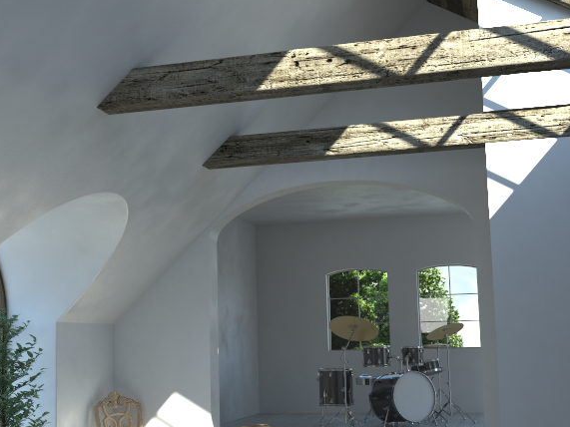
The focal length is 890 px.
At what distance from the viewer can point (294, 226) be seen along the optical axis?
1392 cm

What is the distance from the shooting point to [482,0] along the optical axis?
7108mm

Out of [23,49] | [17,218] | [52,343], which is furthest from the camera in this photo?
[52,343]

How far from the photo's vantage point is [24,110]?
16.7 ft

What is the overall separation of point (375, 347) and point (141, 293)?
350 cm

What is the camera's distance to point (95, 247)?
7.55 metres

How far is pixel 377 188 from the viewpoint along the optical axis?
35.9 ft

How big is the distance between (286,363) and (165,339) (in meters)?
5.17

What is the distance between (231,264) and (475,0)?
6.09m

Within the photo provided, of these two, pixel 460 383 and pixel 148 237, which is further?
pixel 460 383

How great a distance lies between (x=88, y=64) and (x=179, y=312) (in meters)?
3.98

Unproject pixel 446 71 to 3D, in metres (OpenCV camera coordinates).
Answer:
(0.92, -0.81, 5.11)

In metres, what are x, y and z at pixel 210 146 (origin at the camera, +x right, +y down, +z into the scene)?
(-0.62, -0.56, 7.37)

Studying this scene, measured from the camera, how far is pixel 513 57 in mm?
5019

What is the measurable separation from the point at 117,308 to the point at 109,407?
0.95 metres

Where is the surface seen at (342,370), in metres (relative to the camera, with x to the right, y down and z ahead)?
(0.73, 1.98, 11.12)

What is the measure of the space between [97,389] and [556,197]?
459 centimetres

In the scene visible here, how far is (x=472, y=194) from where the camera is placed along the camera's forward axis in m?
8.19

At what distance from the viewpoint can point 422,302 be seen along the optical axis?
13367 millimetres

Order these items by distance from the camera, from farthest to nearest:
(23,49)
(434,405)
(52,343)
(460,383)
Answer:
(460,383), (434,405), (52,343), (23,49)

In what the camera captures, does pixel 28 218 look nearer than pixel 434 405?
Yes

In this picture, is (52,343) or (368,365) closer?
(52,343)

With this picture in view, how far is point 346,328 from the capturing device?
11.1m
